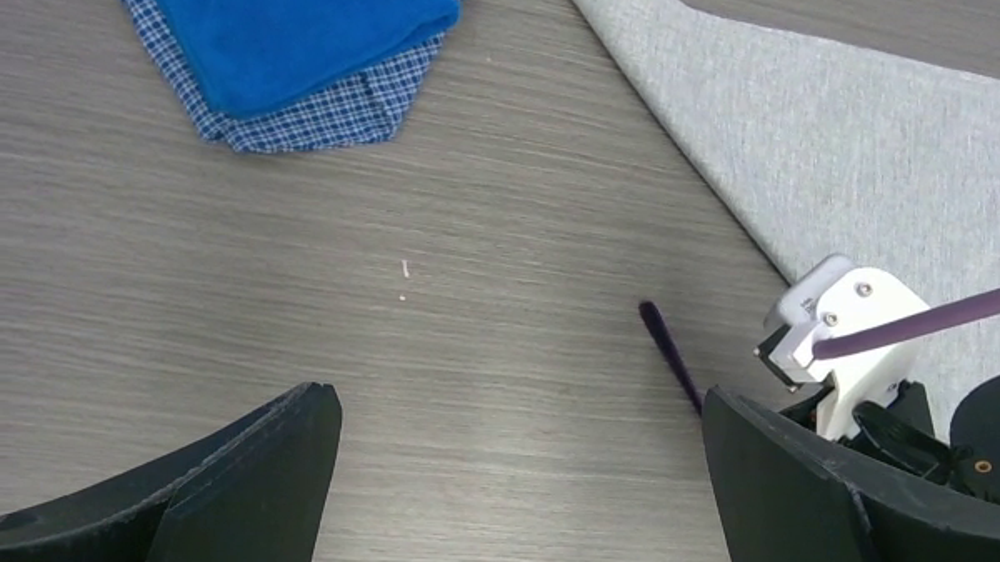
### fingers to the blue checked cloth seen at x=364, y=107 how far
Give it in centimeters.
29.4 centimetres

### After going 40 centimetres forward, am I still short of the blue towel seen at x=279, y=5? True or false?
false

### To get my fingers lined up with the blue towel seen at x=279, y=5, which way and how far do I move sideways (centimeters)?
13.6 centimetres left

